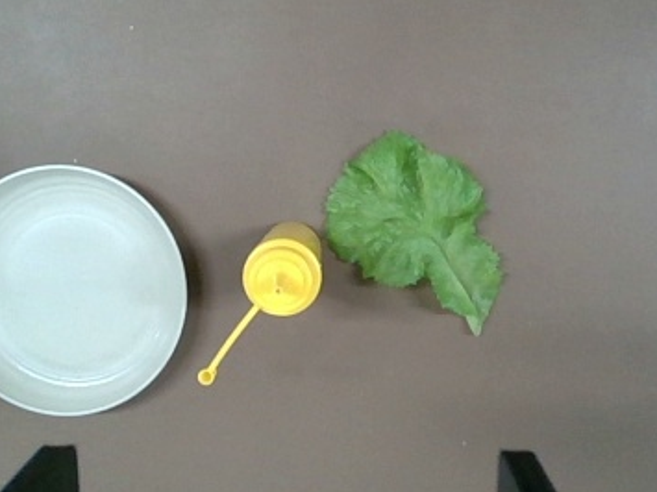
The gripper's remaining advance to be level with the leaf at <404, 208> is forty centimetres.
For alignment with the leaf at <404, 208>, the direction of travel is right.
